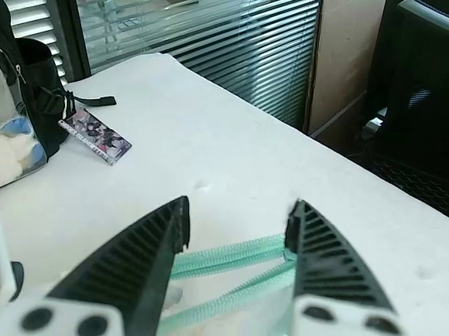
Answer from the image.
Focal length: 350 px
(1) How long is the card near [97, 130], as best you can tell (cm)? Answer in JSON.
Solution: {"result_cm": 9.6}
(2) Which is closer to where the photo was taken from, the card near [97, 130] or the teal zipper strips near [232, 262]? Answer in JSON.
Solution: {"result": "teal zipper strips"}
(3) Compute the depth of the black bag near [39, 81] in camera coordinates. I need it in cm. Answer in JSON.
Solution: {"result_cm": 45.7}
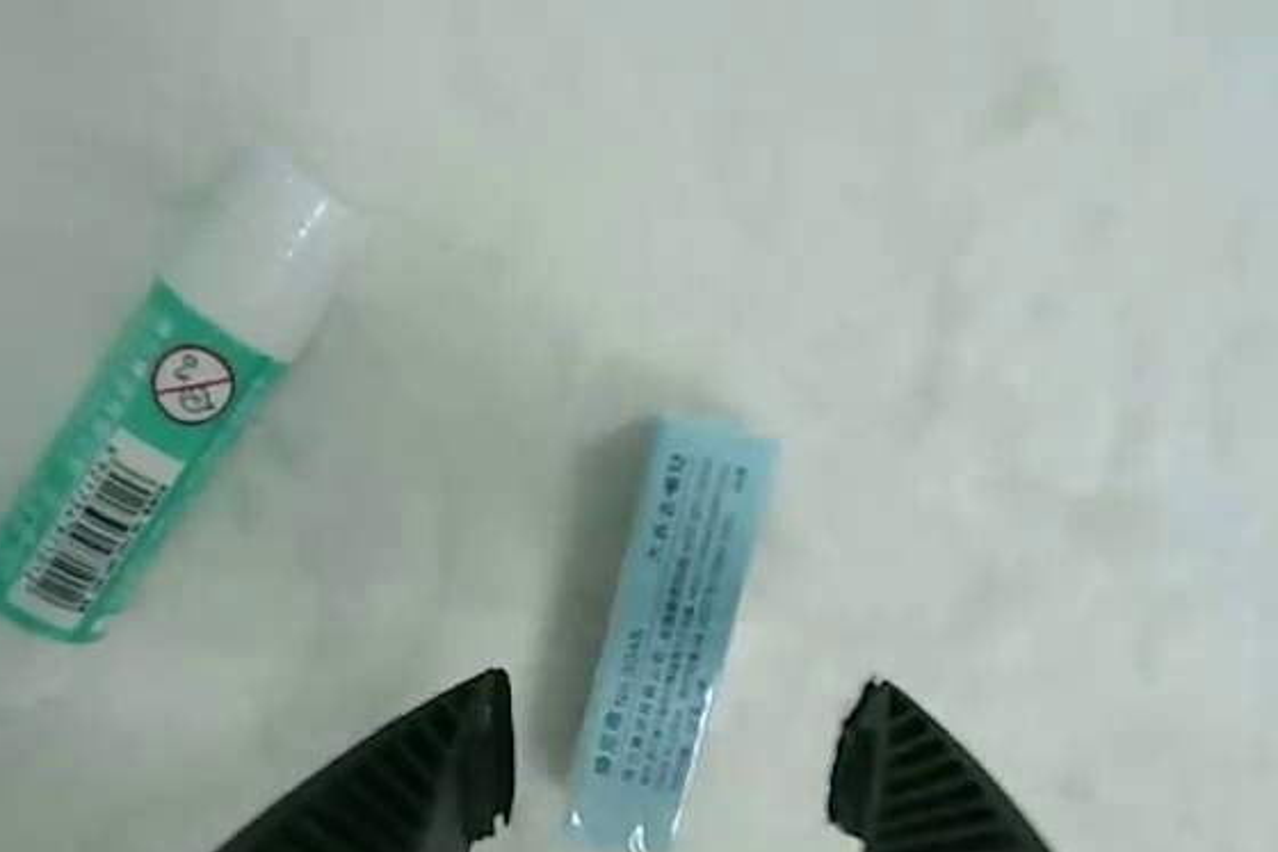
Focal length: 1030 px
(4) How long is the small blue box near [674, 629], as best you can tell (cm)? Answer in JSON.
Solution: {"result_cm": 6.0}
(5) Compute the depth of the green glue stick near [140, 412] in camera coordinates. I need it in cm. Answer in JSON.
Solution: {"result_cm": 12.6}
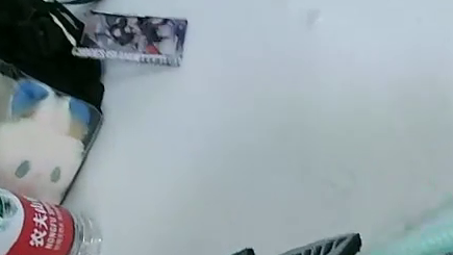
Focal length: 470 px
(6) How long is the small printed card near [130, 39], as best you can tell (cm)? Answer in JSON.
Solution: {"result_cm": 9.3}
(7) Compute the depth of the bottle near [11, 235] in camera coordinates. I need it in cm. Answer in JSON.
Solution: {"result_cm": 33.3}
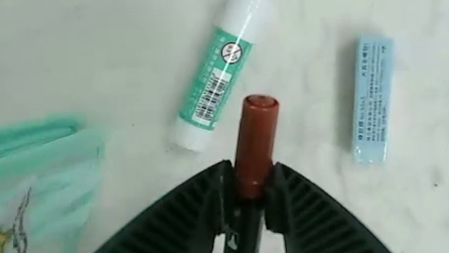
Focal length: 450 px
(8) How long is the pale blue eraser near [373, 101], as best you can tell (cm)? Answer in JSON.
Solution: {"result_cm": 6.0}
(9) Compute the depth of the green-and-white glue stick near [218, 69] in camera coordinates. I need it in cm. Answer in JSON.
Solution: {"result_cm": 20.9}
